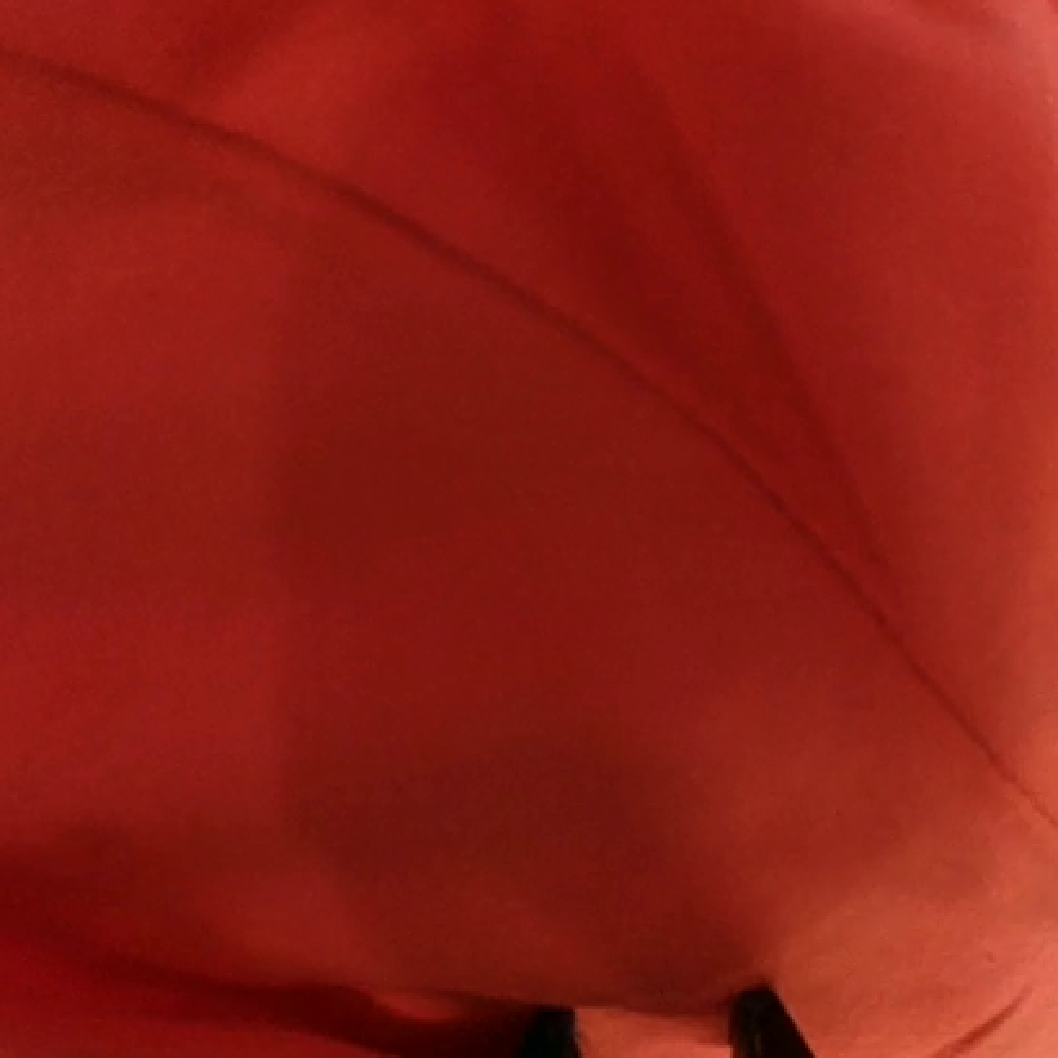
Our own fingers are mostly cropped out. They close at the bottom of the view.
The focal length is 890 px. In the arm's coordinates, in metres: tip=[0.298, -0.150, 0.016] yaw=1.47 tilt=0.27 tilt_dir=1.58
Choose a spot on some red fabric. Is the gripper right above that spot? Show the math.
Red fabric: at (641, 478)
Going straight down, the gripper lands at: (659, 1029)
Gap right in the picture ≈ 0.001 m
Gap up in the picture ≈ 0.063 m
Picture right, in the arm's axes = (cos(yaw), sin(yaw)) = (cos(1.47), sin(1.47)) = (0.101, 0.995)
Picture up, in the arm's axes = (-sin(yaw), cos(yaw)) = (-0.995, 0.101)
Move = gap right × picture right + gap up × picture up = 0.001 × (0.101, 0.995) + 0.063 × (-0.995, 0.101) = (-0.063, 0.007) m
Goal = tip + move = (0.298, -0.150) + (-0.063, 0.007) = (0.235, -0.143) m
Length of the move = √((-0.063)² + 0.007²) = 0.063 m
Lined up (within 0.02 m)? 0.063 ≥ 0.02, so no
